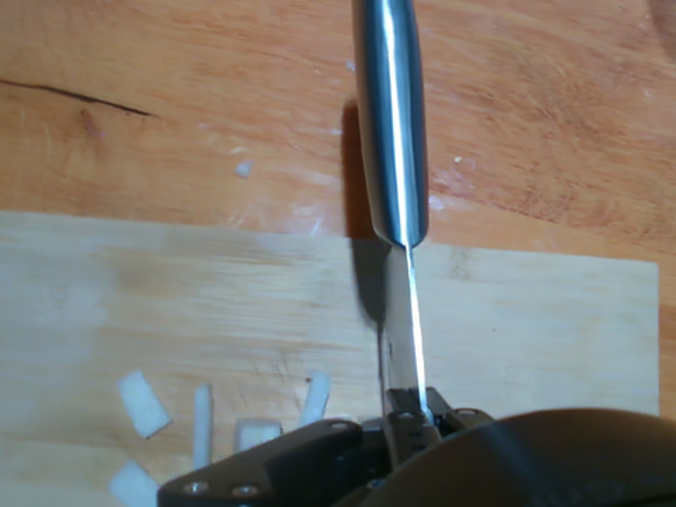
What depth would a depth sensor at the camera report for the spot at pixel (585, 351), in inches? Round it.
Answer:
The range from the camera to the spot at pixel (585, 351) is 12 in.
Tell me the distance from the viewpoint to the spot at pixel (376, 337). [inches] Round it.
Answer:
As far as I can tell, the spot at pixel (376, 337) is 12 in from the camera.
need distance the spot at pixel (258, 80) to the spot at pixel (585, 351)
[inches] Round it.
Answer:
Going straight from the spot at pixel (258, 80) to the spot at pixel (585, 351) covers 9 in.
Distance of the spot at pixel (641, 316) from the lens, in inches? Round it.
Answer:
The distance between the lens and the spot at pixel (641, 316) is 12 in.
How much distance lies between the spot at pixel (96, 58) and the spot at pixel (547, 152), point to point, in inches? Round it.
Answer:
From the spot at pixel (96, 58) to the spot at pixel (547, 152) it is 10 in.
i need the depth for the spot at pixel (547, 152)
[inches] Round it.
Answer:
From the lens, the spot at pixel (547, 152) is about 13 in away.
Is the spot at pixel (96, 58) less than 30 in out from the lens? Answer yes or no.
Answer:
yes
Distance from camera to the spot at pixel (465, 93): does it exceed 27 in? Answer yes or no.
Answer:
no
